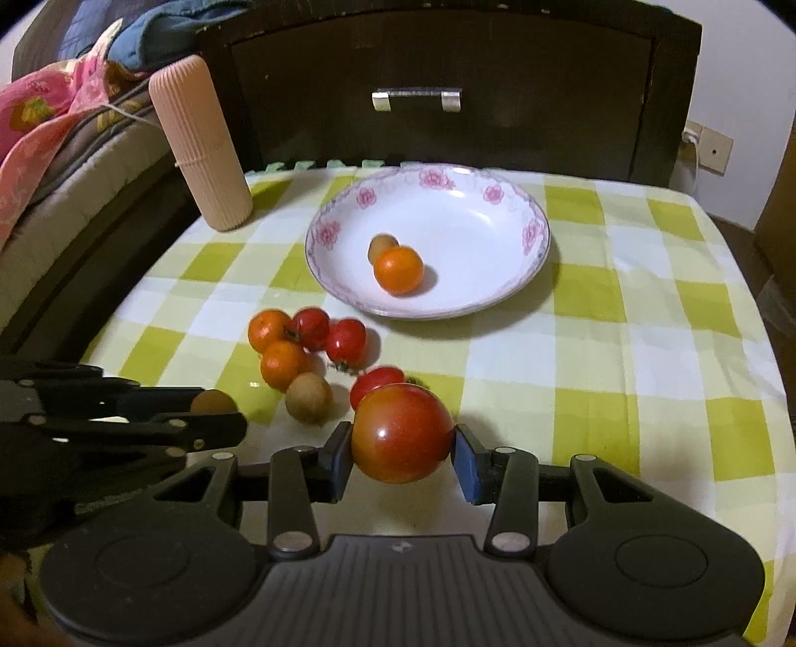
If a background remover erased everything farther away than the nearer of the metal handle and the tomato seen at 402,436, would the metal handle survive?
no

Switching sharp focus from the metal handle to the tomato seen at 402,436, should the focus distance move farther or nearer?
nearer

